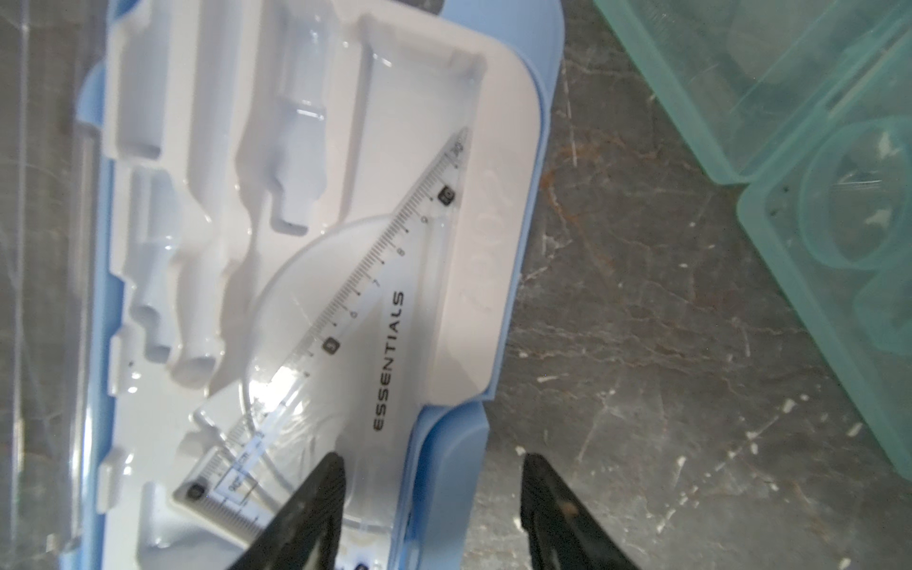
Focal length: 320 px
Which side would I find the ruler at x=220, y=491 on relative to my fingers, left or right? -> left
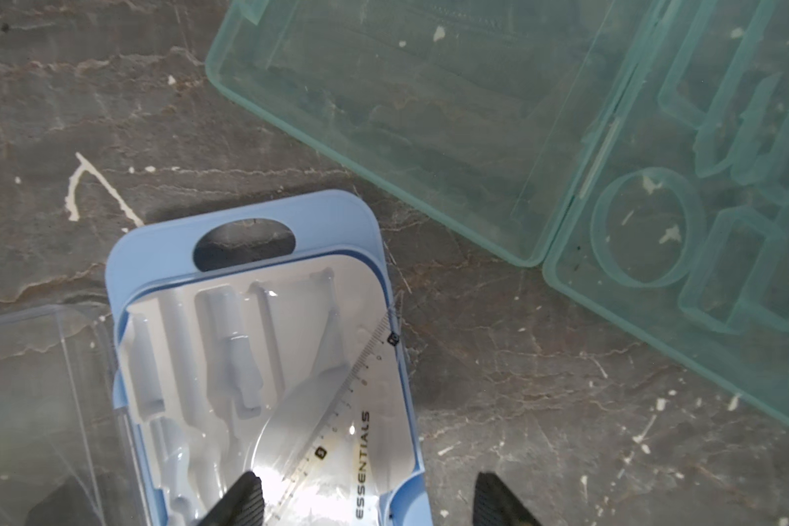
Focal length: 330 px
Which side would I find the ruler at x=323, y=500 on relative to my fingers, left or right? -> left
